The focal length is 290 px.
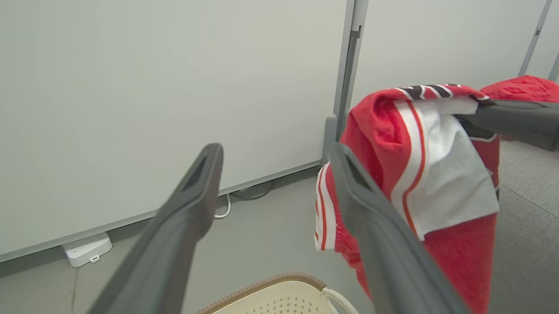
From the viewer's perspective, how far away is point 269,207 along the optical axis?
86.8 centimetres

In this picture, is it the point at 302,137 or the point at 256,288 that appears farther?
the point at 302,137

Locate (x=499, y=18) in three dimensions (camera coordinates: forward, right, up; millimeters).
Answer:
(1049, 891, 557)

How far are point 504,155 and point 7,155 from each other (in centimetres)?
88.8

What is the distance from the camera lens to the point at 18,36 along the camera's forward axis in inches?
17.36

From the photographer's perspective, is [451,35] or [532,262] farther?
[451,35]

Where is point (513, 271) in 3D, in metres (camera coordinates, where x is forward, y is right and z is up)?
(0.400, 0.336, -0.166)

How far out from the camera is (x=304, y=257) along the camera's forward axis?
0.72m

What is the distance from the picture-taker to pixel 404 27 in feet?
2.75

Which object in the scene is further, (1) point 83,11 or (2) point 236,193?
(2) point 236,193

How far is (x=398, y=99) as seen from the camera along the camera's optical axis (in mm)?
174

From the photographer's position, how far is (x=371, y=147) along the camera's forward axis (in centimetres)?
17.9

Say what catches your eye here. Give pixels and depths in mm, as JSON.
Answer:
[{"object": "jersey", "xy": [425, 163], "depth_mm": 170}]

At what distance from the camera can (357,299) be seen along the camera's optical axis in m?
0.63

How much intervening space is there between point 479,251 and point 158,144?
2.042 ft

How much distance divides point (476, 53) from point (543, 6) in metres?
0.50

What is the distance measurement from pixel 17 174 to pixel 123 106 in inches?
9.35

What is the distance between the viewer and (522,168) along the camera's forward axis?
1.394 feet
